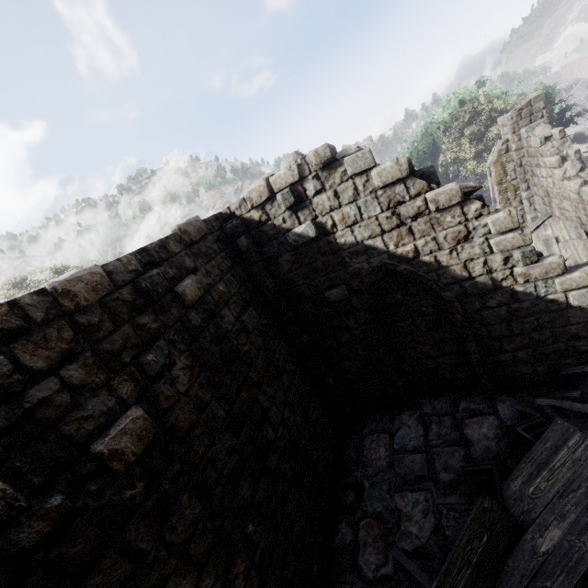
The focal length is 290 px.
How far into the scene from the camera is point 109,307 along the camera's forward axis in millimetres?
3516

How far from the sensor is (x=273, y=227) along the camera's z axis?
22.3ft

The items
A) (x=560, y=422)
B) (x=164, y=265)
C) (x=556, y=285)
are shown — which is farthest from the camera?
(x=556, y=285)

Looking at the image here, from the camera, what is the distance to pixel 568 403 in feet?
20.0

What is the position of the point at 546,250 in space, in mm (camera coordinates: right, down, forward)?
(9342, -1617, 10891)

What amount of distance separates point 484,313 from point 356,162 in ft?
14.3

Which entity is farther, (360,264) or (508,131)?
(508,131)

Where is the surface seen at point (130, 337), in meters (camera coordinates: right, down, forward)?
(-2.02, 0.54, 3.62)

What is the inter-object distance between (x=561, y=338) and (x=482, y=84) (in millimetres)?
44280

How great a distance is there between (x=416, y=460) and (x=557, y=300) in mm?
4589

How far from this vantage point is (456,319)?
21.9 ft

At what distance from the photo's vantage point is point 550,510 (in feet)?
14.9

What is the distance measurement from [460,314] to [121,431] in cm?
662

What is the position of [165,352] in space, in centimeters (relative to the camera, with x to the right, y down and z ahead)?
(-176, 80, 403)

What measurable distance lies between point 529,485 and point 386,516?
2726mm

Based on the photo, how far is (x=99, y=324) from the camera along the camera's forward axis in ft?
11.0

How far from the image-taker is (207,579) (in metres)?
3.48

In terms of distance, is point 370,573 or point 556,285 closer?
point 370,573

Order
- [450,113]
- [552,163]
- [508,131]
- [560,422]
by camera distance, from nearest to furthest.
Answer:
[560,422]
[552,163]
[508,131]
[450,113]

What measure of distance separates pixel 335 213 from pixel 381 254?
4.45 feet

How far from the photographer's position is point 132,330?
369cm

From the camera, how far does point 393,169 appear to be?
5699mm

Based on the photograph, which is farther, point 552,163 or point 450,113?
point 450,113
